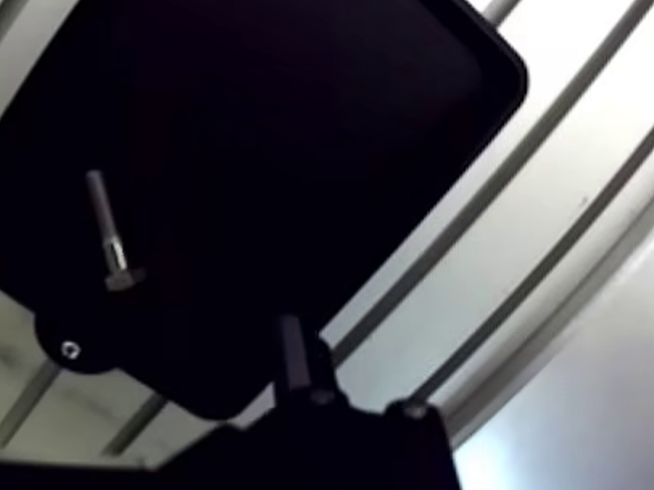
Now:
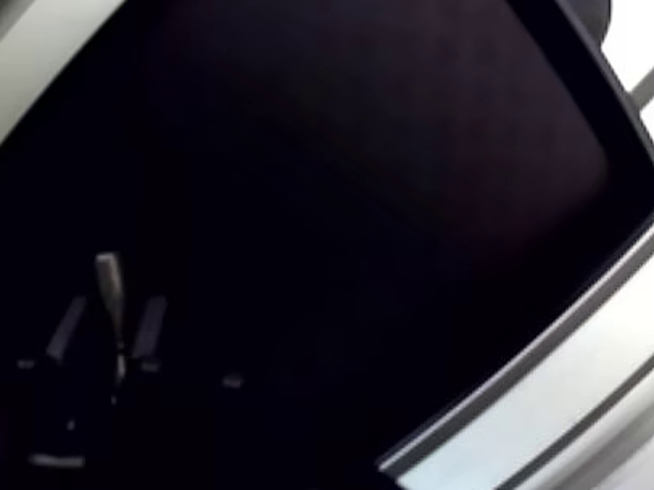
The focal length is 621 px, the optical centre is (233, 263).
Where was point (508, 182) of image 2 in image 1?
[392, 90]
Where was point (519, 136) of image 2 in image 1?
[395, 53]
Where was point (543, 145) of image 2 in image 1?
[418, 58]
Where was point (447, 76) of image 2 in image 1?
[328, 16]
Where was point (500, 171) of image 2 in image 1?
[384, 82]
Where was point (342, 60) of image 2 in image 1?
[247, 15]
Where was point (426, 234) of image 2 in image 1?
[331, 136]
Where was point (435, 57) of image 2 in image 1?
[317, 3]
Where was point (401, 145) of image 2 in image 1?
[301, 71]
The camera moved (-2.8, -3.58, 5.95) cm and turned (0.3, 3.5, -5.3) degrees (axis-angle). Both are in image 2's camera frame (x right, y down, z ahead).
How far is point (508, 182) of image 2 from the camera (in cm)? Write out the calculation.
Same point in image 1: (392, 90)
Lens distortion: too large to triangulate
Depth by eye: about 16.8 cm
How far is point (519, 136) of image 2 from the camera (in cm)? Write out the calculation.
Same point in image 1: (395, 53)
Lens distortion: too large to triangulate
Depth by eye: about 16.3 cm
